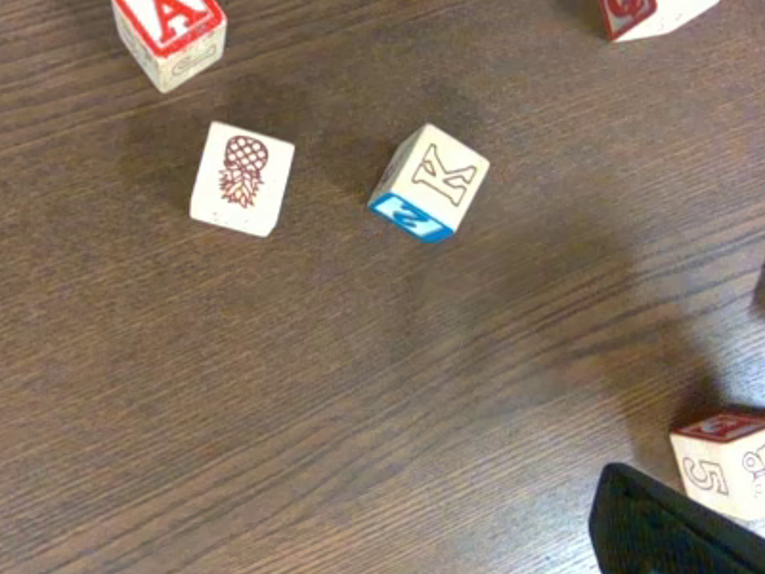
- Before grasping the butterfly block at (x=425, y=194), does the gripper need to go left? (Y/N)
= N
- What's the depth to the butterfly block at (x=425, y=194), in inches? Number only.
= 9.0
